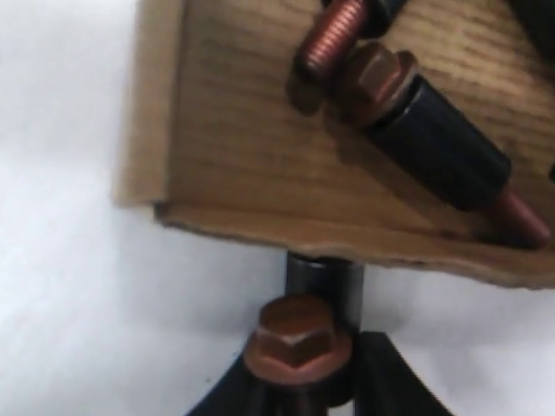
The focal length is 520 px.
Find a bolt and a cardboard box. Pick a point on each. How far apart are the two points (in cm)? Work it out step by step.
Bolt: at (297, 352), depth ~ 9.3 cm
Cardboard box: at (229, 168), depth ~ 11.1 cm
Gap across the image ~ 3.8 cm
Depth gap = 11.1 - 9.3 = 1.8 cm
Total distance = sqrt(gap across the image**2 + depth gap**2) = sqrt(3.8**2 + 1.8**2) = 4.2 cm
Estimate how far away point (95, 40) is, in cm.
9.9
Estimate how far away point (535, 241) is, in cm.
14.1
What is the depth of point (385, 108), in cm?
11.3
